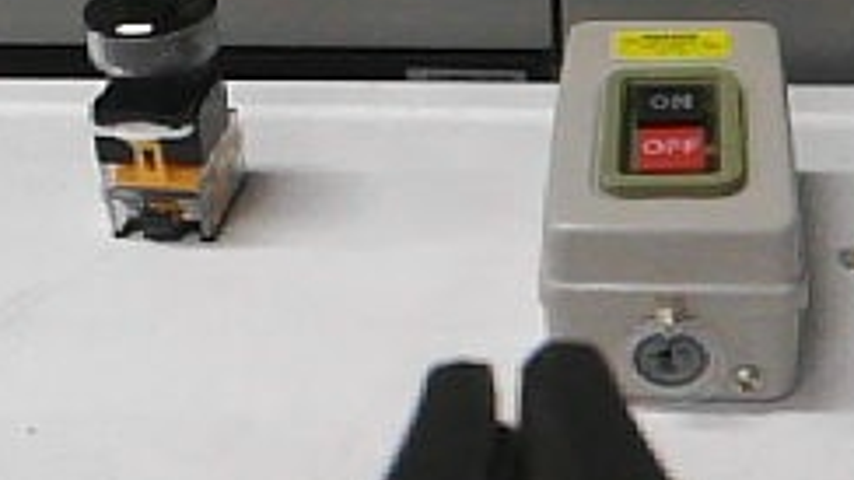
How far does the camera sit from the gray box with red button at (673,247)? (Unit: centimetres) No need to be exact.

Roughly 37 cm from the viewpoint.

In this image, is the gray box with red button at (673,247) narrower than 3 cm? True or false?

False

